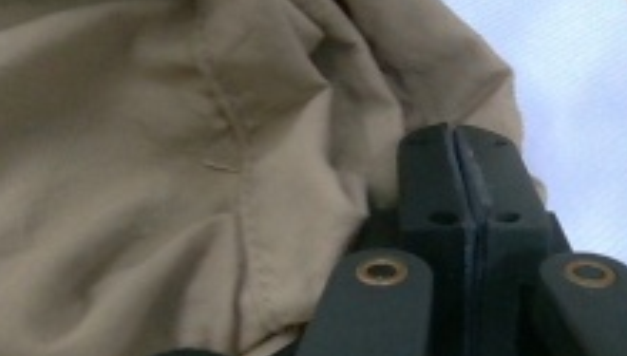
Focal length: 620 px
is pixel (463, 115) closer than 200 mm to the camera
Yes or no?

yes

distance from camera to pixel (92, 254) (mm)?

Depth: 110 mm.

how about pixel (488, 89), is it farther than 300 mm from the camera
Yes or no?

no

What's the length of the vector from pixel (309, 89) to pixel (397, 289) (mm)?

That's roughly 51 mm.

what is distance of pixel (309, 89) to the camera
Give it in mm.

Roughly 110 mm from the viewpoint.

How far does pixel (383, 192) lie from the point of view of this shot (mm)?

It's 106 mm away.

How far is pixel (49, 280) from where the picture was taken (mm)?

Maybe 108 mm.

I'd like the distance from the camera to pixel (397, 289). Give it in mm.

Depth: 69 mm.

